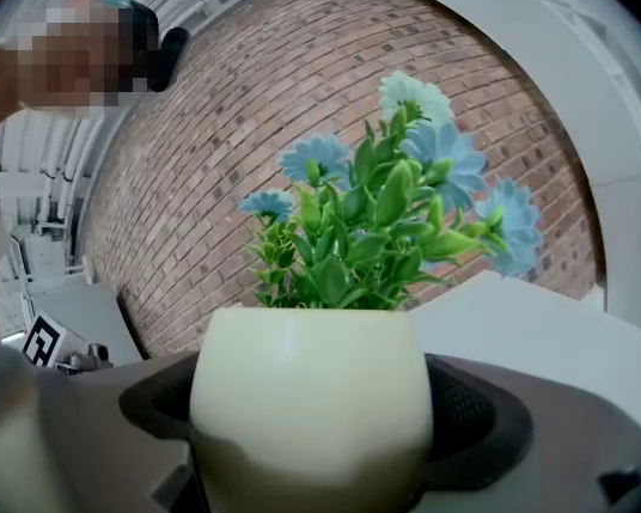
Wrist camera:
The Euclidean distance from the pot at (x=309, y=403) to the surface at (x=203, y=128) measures 826 mm.
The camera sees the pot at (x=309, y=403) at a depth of 43 mm.
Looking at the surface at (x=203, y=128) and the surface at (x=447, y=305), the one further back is the surface at (x=203, y=128).
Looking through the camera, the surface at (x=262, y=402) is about 43 mm away.
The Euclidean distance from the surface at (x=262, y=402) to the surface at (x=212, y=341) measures 31 mm.
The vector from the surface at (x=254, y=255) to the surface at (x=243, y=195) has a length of 184 mm.
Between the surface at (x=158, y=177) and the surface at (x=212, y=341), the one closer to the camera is the surface at (x=212, y=341).
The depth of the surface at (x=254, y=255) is 513 mm.
